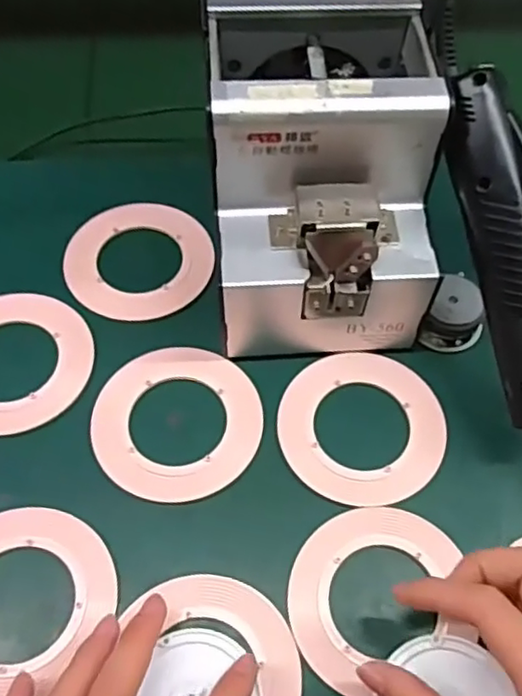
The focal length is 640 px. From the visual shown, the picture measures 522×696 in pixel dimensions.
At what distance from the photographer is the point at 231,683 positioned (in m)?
0.289

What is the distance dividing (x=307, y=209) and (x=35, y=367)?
20.0cm

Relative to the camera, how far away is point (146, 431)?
0.390m

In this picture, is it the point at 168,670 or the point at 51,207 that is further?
the point at 51,207

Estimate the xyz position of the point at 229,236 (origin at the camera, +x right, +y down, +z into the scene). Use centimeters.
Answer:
(-1.8, -6.2, 36.5)

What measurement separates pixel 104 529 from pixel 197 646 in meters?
0.084

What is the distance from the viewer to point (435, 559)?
347mm

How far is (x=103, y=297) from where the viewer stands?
17.25 inches

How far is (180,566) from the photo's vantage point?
34.7 centimetres

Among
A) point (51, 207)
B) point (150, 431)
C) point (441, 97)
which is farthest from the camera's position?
point (51, 207)

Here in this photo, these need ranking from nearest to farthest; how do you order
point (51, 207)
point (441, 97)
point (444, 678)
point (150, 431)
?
point (444, 678)
point (441, 97)
point (150, 431)
point (51, 207)

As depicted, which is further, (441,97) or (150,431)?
(150,431)

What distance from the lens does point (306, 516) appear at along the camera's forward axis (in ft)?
1.178

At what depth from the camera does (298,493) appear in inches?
14.43

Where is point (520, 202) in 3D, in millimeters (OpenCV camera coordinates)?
(139, -77, 341)

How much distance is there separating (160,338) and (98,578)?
0.157 m

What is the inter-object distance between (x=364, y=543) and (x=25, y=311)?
26.9cm

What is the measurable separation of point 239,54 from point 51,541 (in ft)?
0.989

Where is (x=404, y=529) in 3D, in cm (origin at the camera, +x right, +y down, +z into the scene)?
(8.2, 10.4, 35.4)

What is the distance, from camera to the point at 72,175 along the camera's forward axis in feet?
1.739

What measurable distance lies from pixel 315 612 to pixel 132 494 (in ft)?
0.405

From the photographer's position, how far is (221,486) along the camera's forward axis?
370mm

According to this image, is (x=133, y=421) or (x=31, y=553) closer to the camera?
(x=31, y=553)
